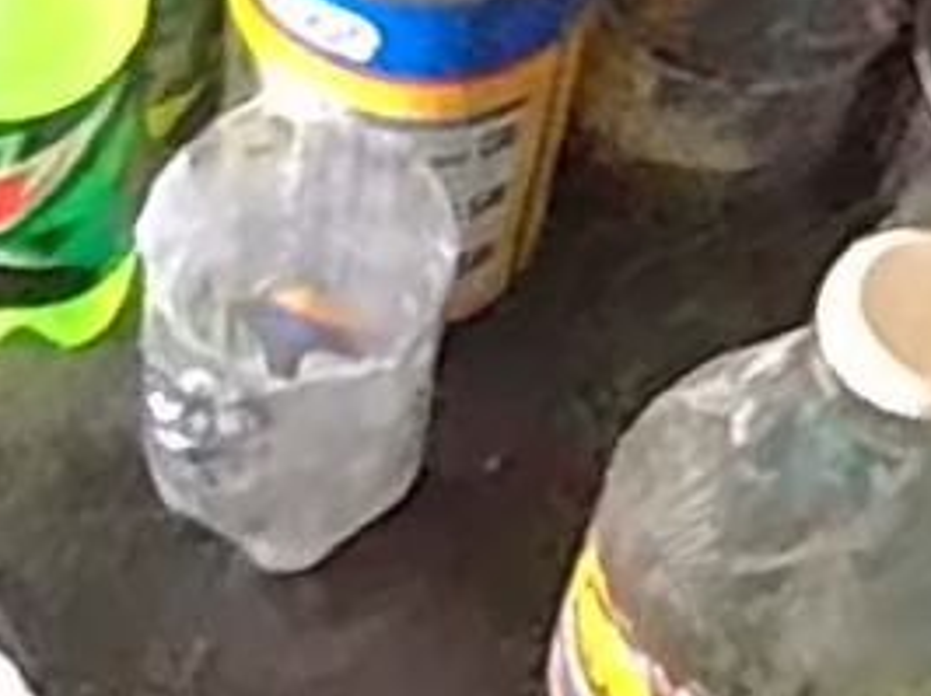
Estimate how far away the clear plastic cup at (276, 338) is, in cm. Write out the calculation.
Edge pixels: (294, 109), (294, 576)
True size ≈ 9.1 cm
Apparent size = 576 − 109 = 467 px
Focal length ≈ 2370 px
Depth = focal length × true size ÷ apparent size = 2370 × 9.1 ÷ 467 = 46.2 cm
